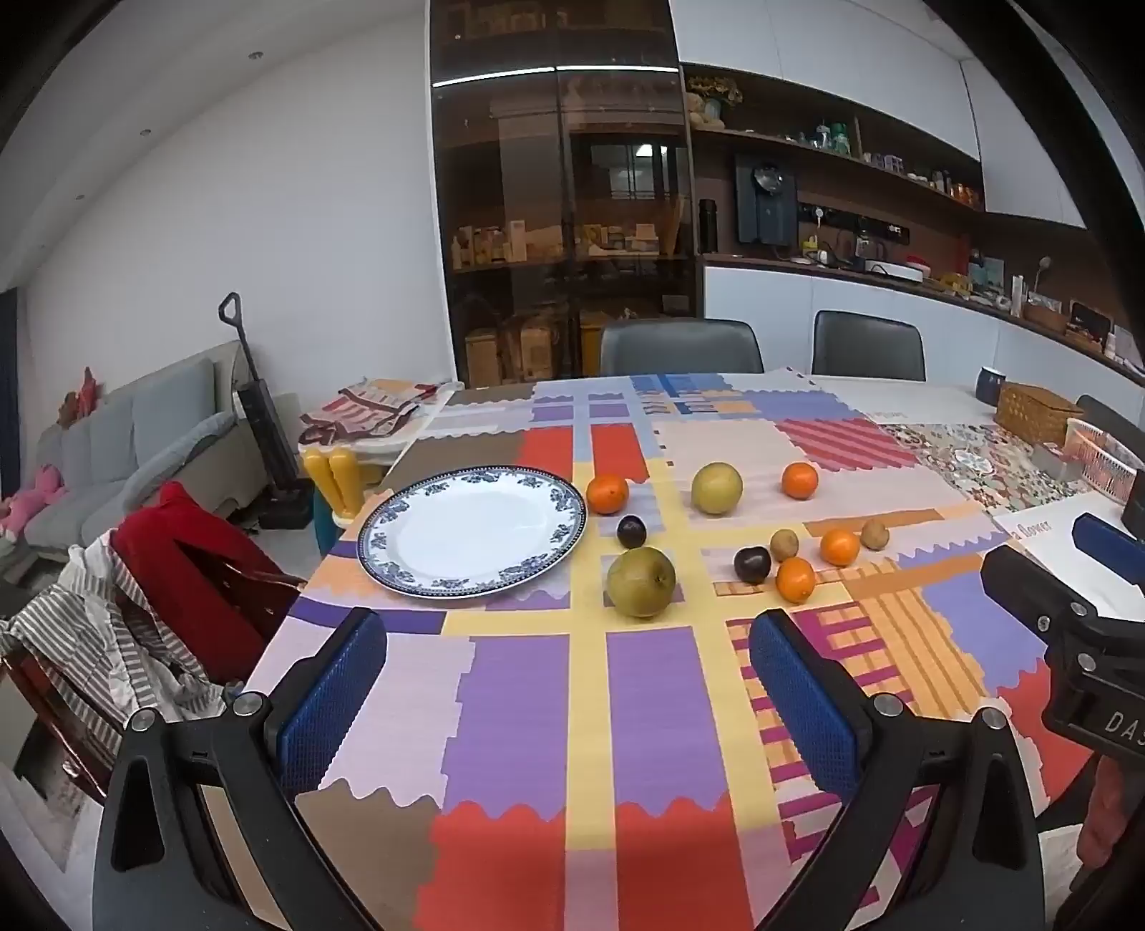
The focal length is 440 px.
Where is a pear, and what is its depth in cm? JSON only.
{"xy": [641, 582], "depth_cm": 27.9}
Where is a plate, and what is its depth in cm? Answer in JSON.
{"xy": [401, 566], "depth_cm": 35.0}
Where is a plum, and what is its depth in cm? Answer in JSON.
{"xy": [632, 532], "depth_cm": 36.4}
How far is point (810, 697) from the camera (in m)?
0.072
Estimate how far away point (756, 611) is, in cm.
29.2
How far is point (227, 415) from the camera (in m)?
1.553
